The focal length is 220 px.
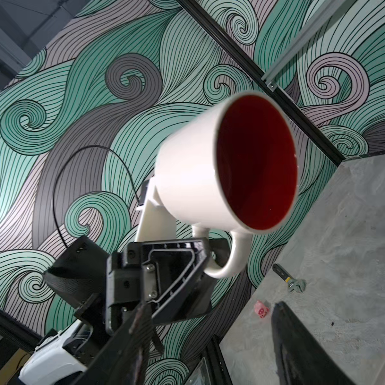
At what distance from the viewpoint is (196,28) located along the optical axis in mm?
721

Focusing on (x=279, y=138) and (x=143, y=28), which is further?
(x=143, y=28)

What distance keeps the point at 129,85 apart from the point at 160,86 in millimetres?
98

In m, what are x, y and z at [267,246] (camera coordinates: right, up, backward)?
(0.268, -0.177, -0.748)

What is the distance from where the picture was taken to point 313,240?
603 millimetres

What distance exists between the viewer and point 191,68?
72.0cm

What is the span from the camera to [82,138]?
67.9cm

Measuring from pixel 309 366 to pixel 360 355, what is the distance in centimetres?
42.6

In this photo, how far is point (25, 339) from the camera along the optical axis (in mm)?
650

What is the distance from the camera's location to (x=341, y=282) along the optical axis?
447 millimetres

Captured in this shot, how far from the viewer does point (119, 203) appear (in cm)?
69.3

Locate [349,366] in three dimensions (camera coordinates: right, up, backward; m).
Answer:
(0.262, -0.271, -0.343)

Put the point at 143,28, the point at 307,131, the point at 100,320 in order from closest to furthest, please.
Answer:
the point at 100,320 < the point at 143,28 < the point at 307,131

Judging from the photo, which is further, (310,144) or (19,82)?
(310,144)

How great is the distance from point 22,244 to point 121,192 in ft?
0.989

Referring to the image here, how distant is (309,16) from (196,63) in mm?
350

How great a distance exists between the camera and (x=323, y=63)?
551 mm

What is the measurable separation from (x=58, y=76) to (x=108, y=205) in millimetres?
383

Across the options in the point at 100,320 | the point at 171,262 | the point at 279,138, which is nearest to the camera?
the point at 279,138

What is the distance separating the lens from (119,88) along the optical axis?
0.692 meters

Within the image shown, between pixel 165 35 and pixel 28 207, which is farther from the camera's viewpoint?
pixel 165 35

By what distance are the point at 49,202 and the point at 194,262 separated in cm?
65.6

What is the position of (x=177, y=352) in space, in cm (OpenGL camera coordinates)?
(-4.3, -48.5, -71.4)
